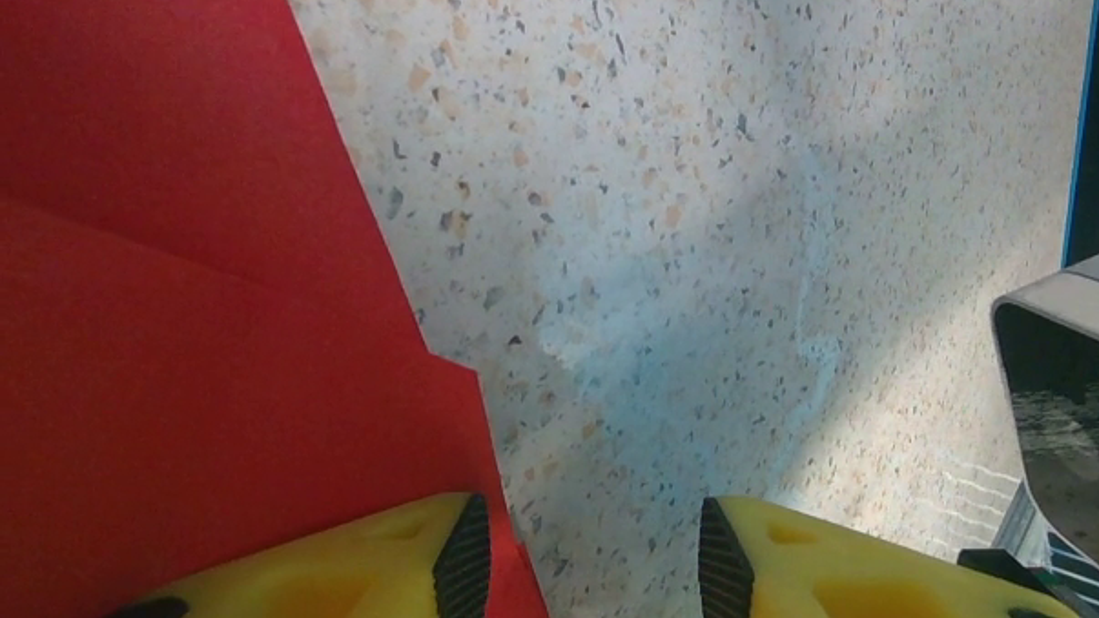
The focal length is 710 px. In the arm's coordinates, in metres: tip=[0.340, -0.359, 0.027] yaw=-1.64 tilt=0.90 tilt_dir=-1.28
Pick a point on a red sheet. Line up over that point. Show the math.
Red sheet: at (225, 391)
Where the gripper would land: (503, 485)
Offset right in the image: about -0.040 m
Offset up in the image: about 0.027 m
Image right, in the arm's axes = (cos(yaw), sin(yaw)) = (cos(-1.64), sin(-1.64)) = (-0.069, -0.998)
Image up, in the arm's axes = (-sin(yaw), cos(yaw)) = (0.998, -0.069)
Move = offset right * image right + offset up * image up = -0.040 * (-0.069, -0.998) + 0.027 * (0.998, -0.069) = (0.030, 0.038) m
Goal = tip + move = (0.340, -0.359) + (0.030, 0.038) = (0.370, -0.321) m
Distance to move = sqrt(0.030^2 + 0.038^2) = 0.048 m
Lined up already (within 0.02 m)? 0.048 >= 0.02, so no
